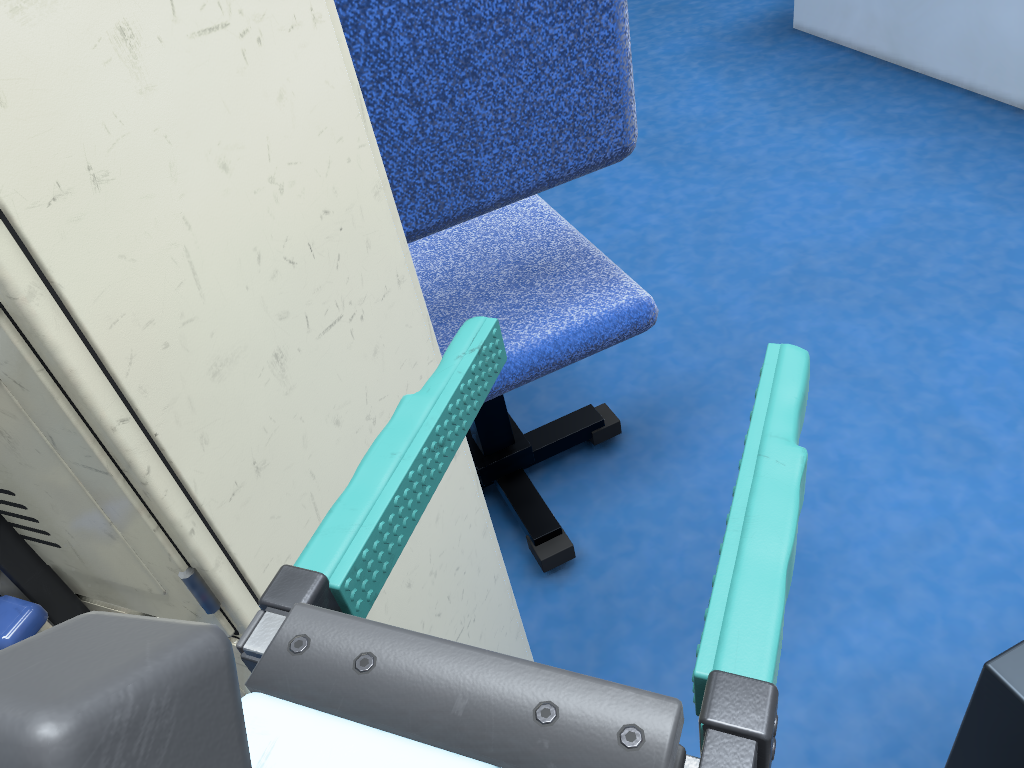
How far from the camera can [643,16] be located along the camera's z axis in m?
3.779

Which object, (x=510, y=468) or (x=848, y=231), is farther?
(x=848, y=231)

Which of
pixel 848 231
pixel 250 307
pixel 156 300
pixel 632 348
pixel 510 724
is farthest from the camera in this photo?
pixel 848 231

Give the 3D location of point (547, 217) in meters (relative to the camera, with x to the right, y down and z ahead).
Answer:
(0.067, -0.314, 1.552)

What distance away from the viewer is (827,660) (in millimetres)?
1367

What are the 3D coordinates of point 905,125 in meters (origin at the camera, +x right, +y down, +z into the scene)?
(1.255, -0.824, 2.626)

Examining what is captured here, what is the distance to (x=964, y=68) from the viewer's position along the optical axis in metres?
2.703

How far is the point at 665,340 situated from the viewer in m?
2.048

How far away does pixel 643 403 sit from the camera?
6.220 ft

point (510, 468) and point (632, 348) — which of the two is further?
point (632, 348)

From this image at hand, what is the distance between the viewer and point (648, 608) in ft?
4.915

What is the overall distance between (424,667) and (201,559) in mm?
292

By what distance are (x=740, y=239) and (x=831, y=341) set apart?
0.498 metres

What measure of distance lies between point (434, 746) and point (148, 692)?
7.7cm

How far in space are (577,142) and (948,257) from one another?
4.768 feet

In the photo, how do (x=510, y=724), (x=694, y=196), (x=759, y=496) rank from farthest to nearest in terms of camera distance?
(x=694, y=196) → (x=759, y=496) → (x=510, y=724)

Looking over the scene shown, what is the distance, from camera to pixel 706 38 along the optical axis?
3452mm

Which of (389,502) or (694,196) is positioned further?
(694,196)

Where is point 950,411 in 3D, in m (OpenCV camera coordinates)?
(0.914, 0.057, 1.717)

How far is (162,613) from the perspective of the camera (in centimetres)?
46.9

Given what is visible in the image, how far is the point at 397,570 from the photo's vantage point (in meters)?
0.590

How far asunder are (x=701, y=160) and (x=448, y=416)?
2649mm

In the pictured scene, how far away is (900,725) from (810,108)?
2.183 m
